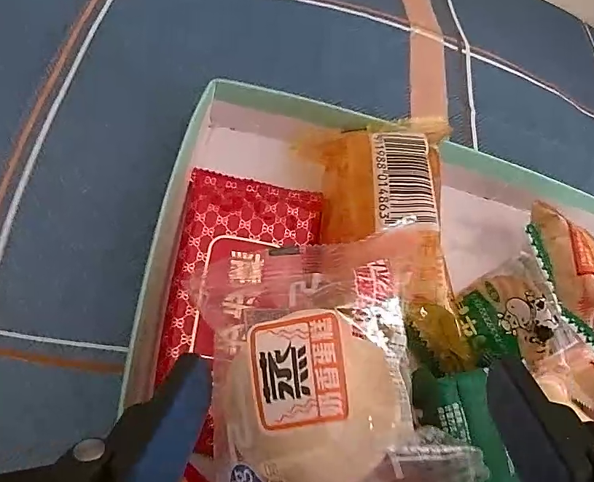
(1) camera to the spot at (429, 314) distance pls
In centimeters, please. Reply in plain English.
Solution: Looking through the camera, the spot at (429, 314) is about 15.7 cm away.
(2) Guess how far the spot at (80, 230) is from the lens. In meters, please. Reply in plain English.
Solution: The depth of the spot at (80, 230) is 0.180 m.
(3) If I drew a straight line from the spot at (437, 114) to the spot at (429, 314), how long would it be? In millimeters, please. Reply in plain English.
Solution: Going straight from the spot at (437, 114) to the spot at (429, 314) covers 149 mm.
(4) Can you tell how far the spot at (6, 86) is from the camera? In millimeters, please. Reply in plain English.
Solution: The z-distance from the camera to the spot at (6, 86) is 194 mm.
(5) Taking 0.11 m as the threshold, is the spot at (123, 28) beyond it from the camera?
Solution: yes
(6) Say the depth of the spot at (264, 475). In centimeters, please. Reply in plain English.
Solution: From where the picture was taken, the spot at (264, 475) is about 10.8 cm away.
